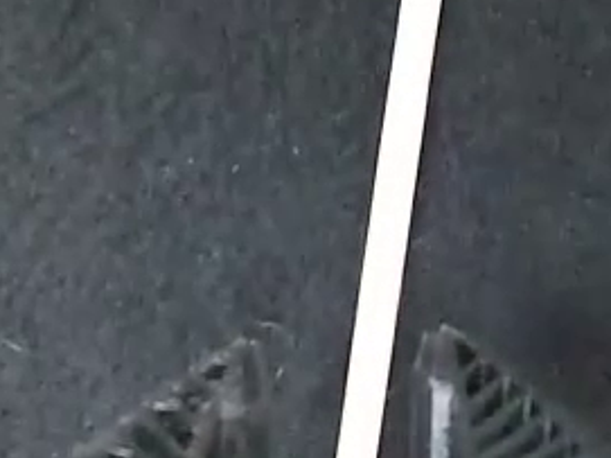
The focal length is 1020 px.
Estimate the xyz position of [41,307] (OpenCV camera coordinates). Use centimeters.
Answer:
(-3.8, 1.1, 14.8)

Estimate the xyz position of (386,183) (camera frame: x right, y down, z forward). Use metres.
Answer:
(0.012, -0.007, 0.151)

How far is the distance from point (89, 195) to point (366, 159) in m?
0.04

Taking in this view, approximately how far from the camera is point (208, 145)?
0.15 metres

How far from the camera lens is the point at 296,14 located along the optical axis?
15.1 cm

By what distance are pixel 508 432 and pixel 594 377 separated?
0.164 feet

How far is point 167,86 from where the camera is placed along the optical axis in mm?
150

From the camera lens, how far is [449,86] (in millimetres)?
153

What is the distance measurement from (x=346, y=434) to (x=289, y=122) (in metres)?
0.05

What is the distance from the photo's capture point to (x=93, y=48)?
0.488ft

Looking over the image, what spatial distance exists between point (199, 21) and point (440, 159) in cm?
4.1

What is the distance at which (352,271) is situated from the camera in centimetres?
15.2

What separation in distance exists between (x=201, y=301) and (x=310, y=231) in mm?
19

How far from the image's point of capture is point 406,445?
15.3 cm

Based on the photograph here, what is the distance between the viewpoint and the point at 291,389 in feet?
0.49

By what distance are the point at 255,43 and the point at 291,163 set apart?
18 millimetres

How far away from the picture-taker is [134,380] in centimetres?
14.9

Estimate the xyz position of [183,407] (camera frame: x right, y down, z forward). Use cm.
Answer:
(-1.3, 2.0, 11.3)
